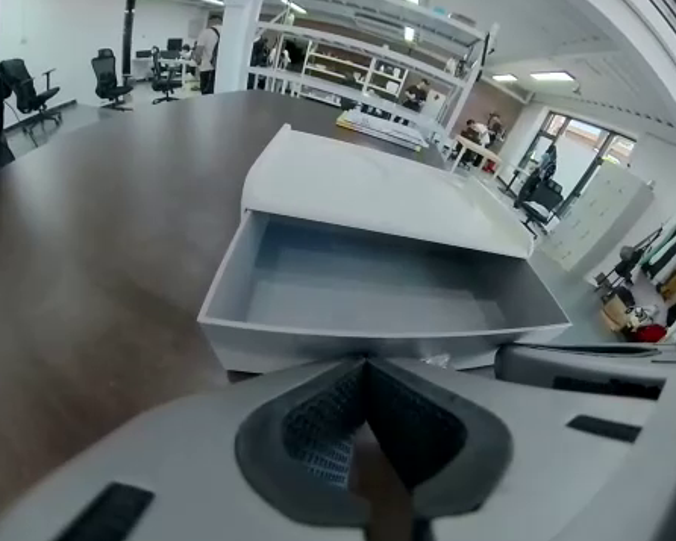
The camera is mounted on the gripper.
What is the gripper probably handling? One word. Drawer
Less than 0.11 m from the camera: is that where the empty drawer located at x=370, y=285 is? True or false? False
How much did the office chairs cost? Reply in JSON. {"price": null, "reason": "can't tell from the photo"}
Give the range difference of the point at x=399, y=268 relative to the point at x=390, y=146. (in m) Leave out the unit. -0.385
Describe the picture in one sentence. A gripper is in front of a small white box with an open, empty drawer on a dark table, with people, chairs and shelves in the room behind.
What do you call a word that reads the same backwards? A palindrome
